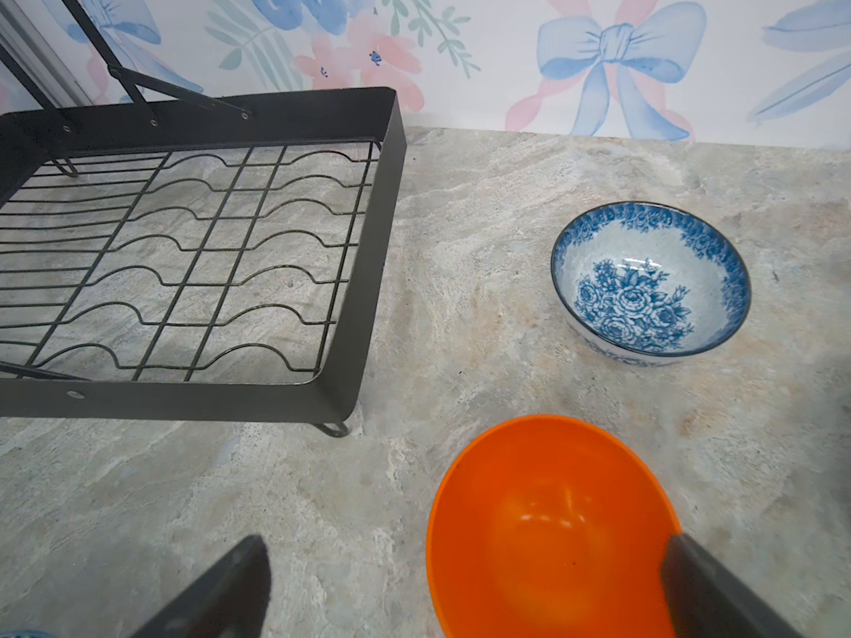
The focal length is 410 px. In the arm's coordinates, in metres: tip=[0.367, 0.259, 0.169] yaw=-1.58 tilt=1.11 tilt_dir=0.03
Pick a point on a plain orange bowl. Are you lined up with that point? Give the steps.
Plain orange bowl: at (546, 548)
Spot straight below the gripper: (485, 608)
Offset right in the picture ≈ 0.033 m
Offset up in the picture ≈ 0.026 m
Picture right, in the arm's axes = (cos(yaw), sin(yaw)) = (cos(-1.58), sin(-1.58)) = (-0.009, -1.000)
Picture up, in the arm's axes = (-sin(yaw), cos(yaw)) = (1.000, -0.009)
Move = offset right * picture right + offset up * picture up = 0.033 * (-0.009, -1.000) + 0.026 * (1.000, -0.009) = (0.026, -0.033) m
New position = tip + move = (0.367, 0.259) + (0.026, -0.033) = (0.393, 0.226) m
Distance to move = sqrt(0.026^2 + (-0.033)^2) = 0.042 m
Lined up (within 0.02 m)? 0.042 >= 0.02, so no
